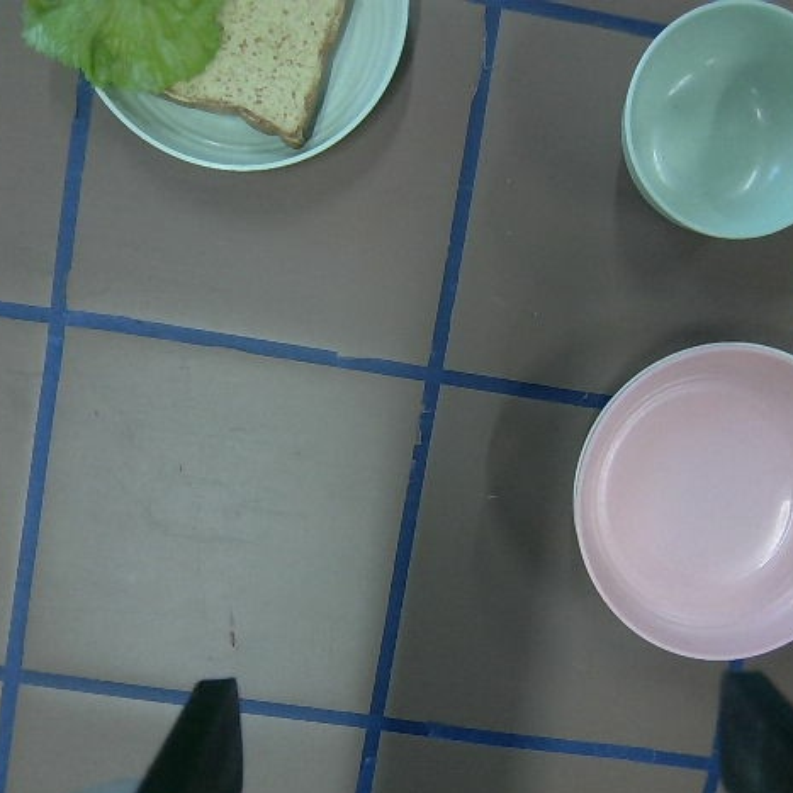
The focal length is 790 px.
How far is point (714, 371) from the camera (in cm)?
51.1
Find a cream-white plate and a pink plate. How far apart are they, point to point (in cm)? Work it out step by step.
Cream-white plate: at (211, 140), depth ≈ 48.8 cm
Pink plate: at (727, 476), depth ≈ 53.0 cm
Offset in the image plane ≈ 39.8 cm
Depth offset = 53.0 − 48.8 = 4.2 cm
Total distance = √(offset in the image plane² + depth offset²) = √(39.8² + 4.2²) = 40.0 cm
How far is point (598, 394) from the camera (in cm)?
52.6
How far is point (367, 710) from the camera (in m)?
0.536
